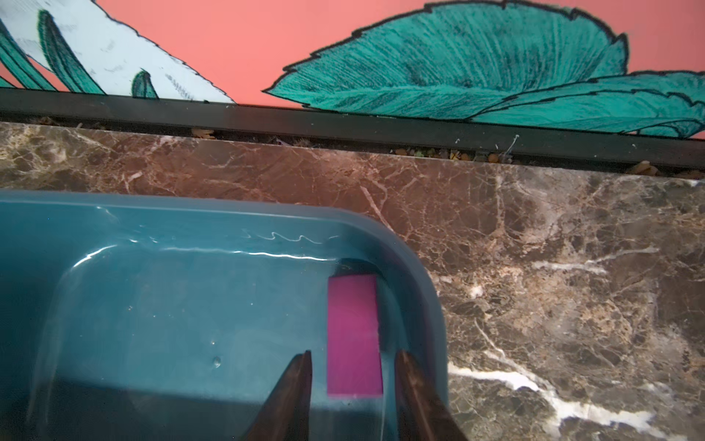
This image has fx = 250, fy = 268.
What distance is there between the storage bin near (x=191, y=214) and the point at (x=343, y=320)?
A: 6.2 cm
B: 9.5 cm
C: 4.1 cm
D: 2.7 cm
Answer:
B
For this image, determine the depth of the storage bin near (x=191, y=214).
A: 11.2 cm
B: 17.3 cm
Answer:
A
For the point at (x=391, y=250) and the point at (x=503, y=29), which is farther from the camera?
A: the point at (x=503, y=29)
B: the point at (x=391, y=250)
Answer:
A
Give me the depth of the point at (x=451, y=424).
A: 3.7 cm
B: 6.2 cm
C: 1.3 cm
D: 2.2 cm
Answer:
B
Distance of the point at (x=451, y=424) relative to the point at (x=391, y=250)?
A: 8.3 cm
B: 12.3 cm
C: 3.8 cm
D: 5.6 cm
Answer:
D
